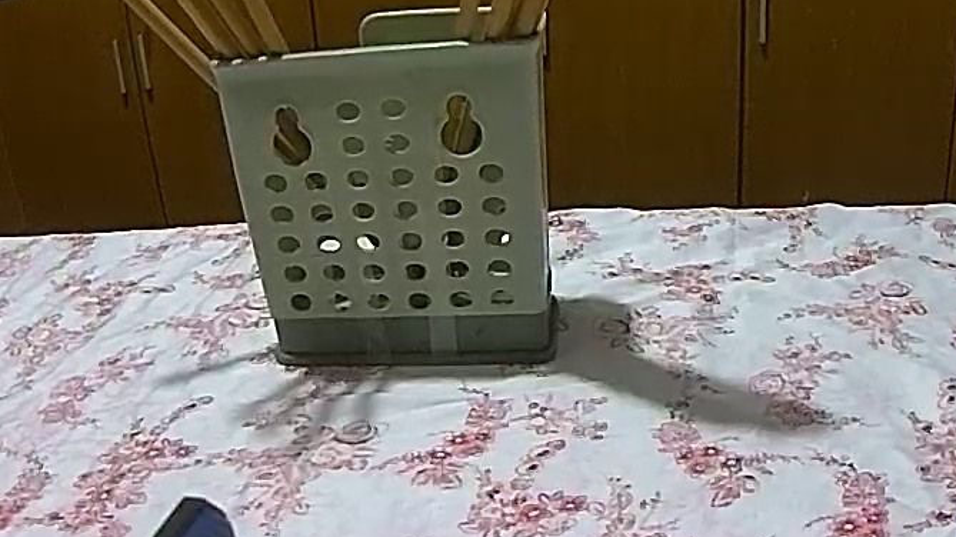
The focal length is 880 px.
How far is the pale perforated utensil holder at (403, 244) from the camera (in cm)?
39.3
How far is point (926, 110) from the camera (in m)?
1.545
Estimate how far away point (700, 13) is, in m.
1.467
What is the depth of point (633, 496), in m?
0.301
